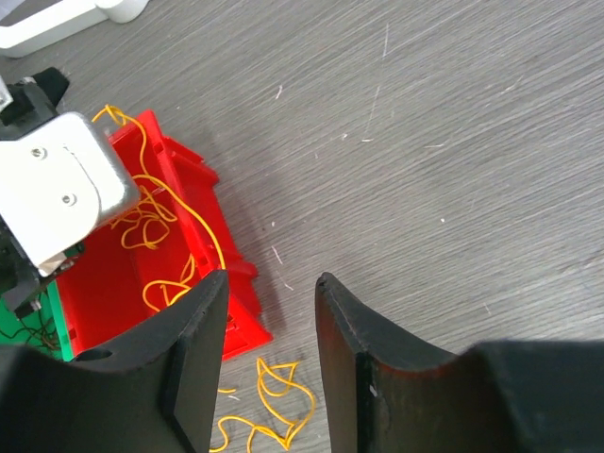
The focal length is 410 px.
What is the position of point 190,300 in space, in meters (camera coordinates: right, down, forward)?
(-0.030, 0.020, 0.109)

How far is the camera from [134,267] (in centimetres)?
35.2

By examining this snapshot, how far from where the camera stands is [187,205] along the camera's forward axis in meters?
0.26

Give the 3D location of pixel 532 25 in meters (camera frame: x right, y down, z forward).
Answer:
(0.156, -0.136, 0.285)

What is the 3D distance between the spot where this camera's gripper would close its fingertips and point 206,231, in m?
0.13

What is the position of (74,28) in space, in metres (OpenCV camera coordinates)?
(-0.254, -0.220, 0.438)

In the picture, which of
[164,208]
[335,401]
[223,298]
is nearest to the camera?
[335,401]

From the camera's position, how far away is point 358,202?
0.30 meters

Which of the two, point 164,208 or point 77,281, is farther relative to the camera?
point 164,208

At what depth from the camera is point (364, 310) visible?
0.10 m

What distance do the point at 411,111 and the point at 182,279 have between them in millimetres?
222

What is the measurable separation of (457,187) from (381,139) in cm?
6.4

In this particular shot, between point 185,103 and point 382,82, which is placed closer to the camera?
point 382,82

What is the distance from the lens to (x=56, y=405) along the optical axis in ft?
0.13

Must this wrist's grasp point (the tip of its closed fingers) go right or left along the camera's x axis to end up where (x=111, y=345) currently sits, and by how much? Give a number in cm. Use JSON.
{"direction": "left", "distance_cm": 2.6}

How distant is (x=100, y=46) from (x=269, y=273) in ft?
1.05

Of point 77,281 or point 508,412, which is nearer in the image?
point 508,412

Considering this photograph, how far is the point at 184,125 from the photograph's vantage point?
0.37m

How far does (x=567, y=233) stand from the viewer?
0.26m

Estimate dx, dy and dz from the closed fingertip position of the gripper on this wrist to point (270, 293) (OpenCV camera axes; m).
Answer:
(-0.012, 0.032, 0.165)

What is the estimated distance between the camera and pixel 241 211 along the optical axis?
0.34 m

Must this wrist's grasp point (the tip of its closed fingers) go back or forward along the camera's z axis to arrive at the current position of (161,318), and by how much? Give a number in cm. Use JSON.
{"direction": "back", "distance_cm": 5.3}

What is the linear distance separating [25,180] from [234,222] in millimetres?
200

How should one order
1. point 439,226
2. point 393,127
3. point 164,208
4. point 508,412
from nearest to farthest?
point 508,412 → point 439,226 → point 393,127 → point 164,208

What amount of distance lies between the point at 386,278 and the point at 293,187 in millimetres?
101

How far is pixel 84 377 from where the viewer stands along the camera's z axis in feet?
0.14

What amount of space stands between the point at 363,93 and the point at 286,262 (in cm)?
14.3
